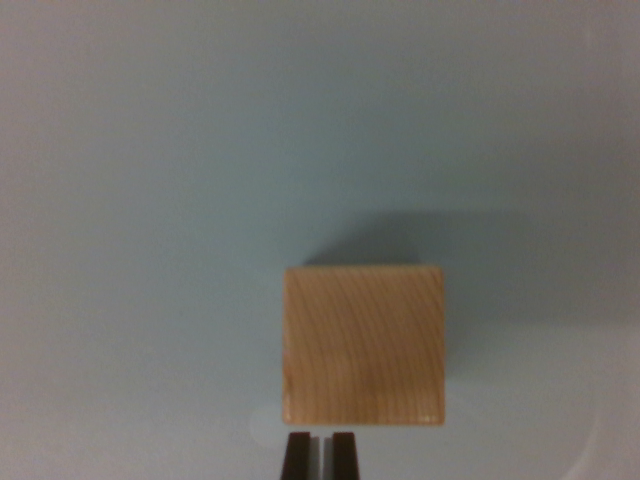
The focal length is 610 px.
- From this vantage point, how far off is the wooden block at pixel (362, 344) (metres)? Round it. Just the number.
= 0.16
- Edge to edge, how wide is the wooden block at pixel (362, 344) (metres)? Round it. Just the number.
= 0.04
